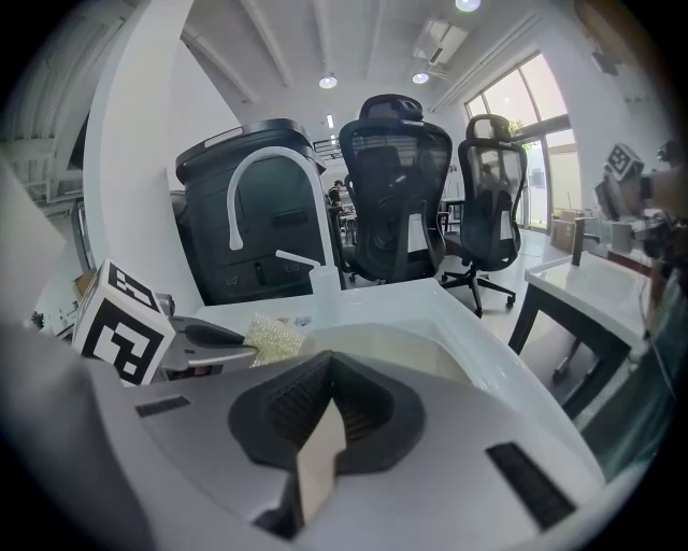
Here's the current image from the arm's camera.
Q1. What depth does the camera see the spot at 431,359 at (cm)?
A1. 20.4

Q2. Tell me which of the spot at 484,240 and the spot at 414,297 is more distant from the lens.
A2. spot at 484,240

Q3. Report the depth value at the spot at 369,193. [cm]
A3. 58.7

Q4. Along the viewing direction, how far away is the spot at 305,271 (cm)?
A4. 55.2

Q5. So how much further back is the spot at 378,265 than the spot at 237,267, then (cm)?
A5. 16.9

